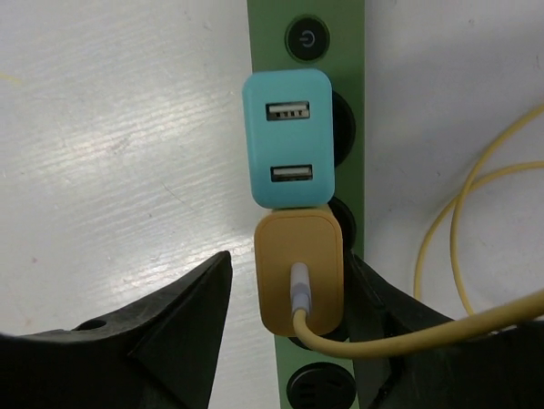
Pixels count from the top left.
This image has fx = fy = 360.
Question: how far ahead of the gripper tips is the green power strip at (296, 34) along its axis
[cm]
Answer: 6 cm.

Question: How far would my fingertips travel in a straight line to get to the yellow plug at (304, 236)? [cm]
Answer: 4 cm.

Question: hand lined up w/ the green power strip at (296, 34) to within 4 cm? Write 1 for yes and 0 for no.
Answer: 0

